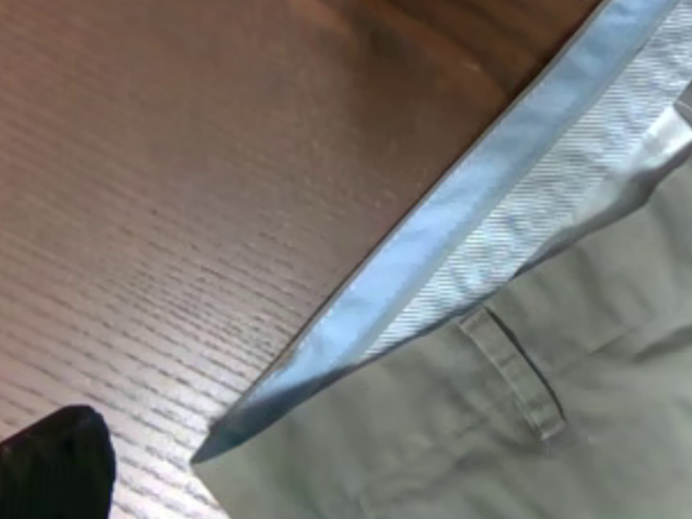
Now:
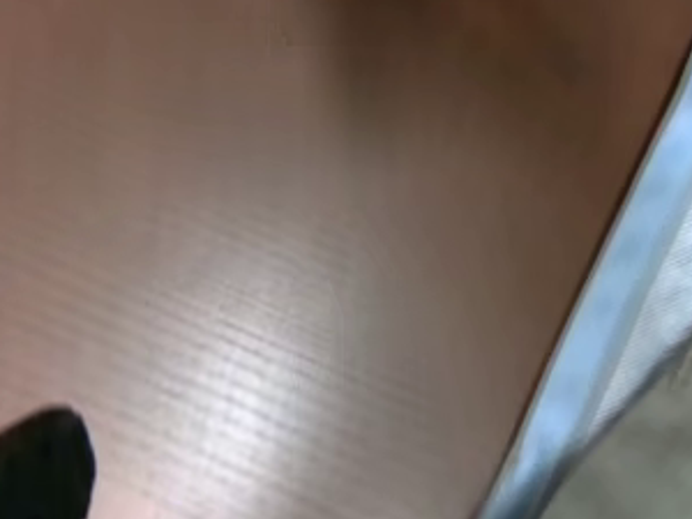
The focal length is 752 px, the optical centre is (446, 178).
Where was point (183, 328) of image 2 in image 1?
[175, 363]
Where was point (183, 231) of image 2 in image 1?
[181, 268]
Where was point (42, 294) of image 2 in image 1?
[39, 324]
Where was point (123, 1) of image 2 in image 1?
[136, 46]
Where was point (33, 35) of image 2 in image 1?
[48, 75]
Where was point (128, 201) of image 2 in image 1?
[129, 237]
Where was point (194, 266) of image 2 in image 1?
[190, 302]
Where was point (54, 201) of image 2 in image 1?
[57, 235]
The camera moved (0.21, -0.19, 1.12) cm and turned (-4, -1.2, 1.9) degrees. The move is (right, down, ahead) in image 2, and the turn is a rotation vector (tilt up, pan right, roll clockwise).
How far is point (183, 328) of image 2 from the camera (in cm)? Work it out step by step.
Match in image 1: (175, 363)
Lens distortion: small
Without the rotation = (175, 363) rotated by (4, 1.2, -1.9) degrees = (202, 315)
Shift in x = 202 - 183 = 19 px
Pixels from centre = 202 - 446 = -244 px
Depth = (focal length × move right - pixels from centre × move ahead) / shift = (752 × 0.21 - (-244) × 1.12) / 19 = (157.92 - (-273.28)) / 19 = 431.2 / 19 = 22.7 cm
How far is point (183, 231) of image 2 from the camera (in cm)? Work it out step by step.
Match in image 1: (181, 268)
Lens distortion: small
Without the rotation = (181, 268) rotated by (4, 1.2, -1.9) degrees = (202, 223)
Shift in x = 202 - 183 = 19 px
Pixels from centre = 202 - 446 = -244 px
Depth = (focal length × move right - pixels from centre × move ahead) / shift = (752 × 0.21 - (-244) × 1.12) / 19 = (157.92 - (-273.28)) / 19 = 431.2 / 19 = 22.7 cm
